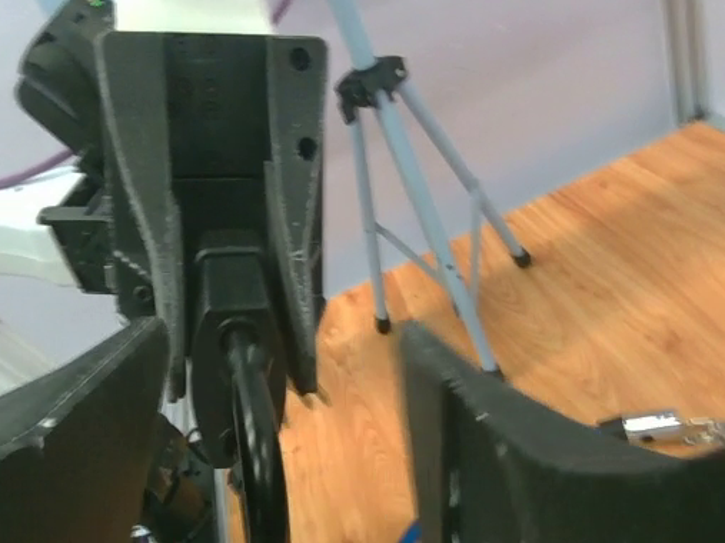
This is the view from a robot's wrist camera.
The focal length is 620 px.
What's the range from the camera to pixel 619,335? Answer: 62.4 centimetres
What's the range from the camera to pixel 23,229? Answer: 33.4 centimetres
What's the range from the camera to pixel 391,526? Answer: 55.6 centimetres
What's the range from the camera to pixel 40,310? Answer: 79.2 centimetres
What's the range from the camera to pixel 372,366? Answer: 71.0 centimetres
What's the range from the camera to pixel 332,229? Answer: 83.1 centimetres
